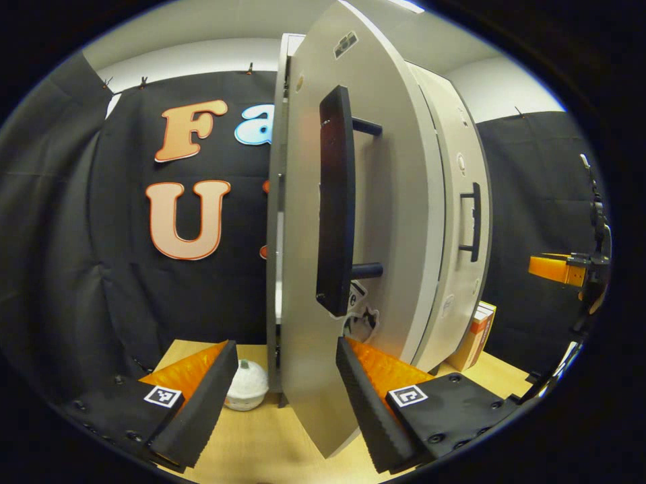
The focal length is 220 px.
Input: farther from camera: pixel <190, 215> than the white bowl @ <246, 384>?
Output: Yes.
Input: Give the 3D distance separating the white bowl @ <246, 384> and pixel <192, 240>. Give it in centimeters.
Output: 57.7 centimetres.
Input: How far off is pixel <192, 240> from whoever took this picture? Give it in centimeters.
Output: 67.0 centimetres.
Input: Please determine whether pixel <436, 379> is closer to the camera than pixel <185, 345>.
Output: Yes.
